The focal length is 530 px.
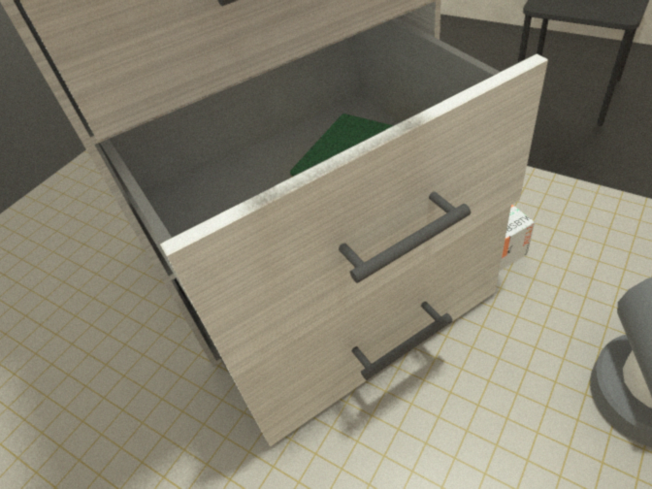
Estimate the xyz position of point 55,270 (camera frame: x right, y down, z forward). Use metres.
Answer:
(-0.396, 0.038, 0.791)

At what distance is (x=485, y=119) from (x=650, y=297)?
23.3 centimetres

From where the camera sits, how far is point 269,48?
16.53 inches

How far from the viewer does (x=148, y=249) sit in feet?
1.601

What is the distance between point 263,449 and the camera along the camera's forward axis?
22.38 inches

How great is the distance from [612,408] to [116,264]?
665 millimetres

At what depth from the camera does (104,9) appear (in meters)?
0.342

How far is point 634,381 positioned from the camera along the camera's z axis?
51.0 cm

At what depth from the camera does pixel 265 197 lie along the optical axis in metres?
0.342

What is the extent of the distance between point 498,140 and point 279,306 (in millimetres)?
230

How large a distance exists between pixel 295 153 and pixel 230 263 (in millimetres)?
294

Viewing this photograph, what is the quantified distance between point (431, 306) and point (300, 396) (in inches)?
6.76

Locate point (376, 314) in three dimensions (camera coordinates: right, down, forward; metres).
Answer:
(0.051, 0.070, 0.521)

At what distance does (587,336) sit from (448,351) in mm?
164

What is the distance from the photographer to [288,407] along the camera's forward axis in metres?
0.533

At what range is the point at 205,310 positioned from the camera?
14.44 inches

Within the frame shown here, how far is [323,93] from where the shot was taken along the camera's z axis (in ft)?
2.139

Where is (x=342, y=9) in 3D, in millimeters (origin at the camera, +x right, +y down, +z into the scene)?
(13, -195, 434)
